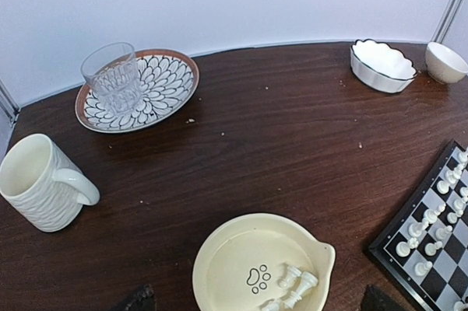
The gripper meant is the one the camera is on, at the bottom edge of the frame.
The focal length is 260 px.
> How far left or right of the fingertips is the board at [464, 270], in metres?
0.262 to the right
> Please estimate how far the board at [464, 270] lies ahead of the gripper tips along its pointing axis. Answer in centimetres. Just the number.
10.6
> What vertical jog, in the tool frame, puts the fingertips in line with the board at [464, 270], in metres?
0.133 down
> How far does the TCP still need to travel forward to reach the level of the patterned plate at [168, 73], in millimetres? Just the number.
384
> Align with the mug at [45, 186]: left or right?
left
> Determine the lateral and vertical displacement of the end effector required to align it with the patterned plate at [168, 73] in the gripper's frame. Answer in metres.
0.158 to the left, 0.062 up
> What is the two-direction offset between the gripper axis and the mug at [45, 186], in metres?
0.230 to the left, 0.024 down
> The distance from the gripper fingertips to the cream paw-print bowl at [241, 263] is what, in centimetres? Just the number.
16.9
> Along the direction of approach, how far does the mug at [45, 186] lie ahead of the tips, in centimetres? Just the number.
12.5
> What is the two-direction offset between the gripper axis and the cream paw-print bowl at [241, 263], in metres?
0.017 to the left, 0.109 down
